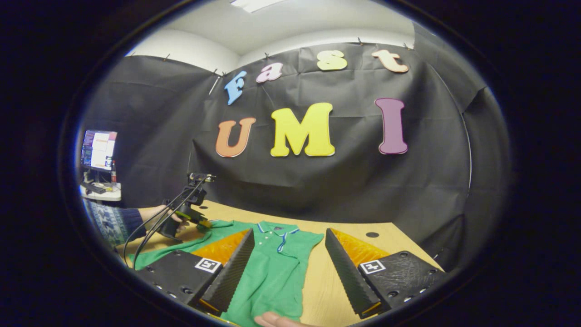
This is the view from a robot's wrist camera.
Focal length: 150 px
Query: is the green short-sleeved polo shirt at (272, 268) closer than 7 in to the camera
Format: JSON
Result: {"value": false}
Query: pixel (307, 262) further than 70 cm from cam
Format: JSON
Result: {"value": false}
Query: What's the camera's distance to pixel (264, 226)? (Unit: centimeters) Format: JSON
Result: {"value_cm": 54.8}
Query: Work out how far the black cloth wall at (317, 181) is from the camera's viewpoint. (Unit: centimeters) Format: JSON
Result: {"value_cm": 69.2}
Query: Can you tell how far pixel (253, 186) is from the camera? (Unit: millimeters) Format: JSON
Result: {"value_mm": 824}
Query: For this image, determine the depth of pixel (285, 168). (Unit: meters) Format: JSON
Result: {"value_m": 0.756}
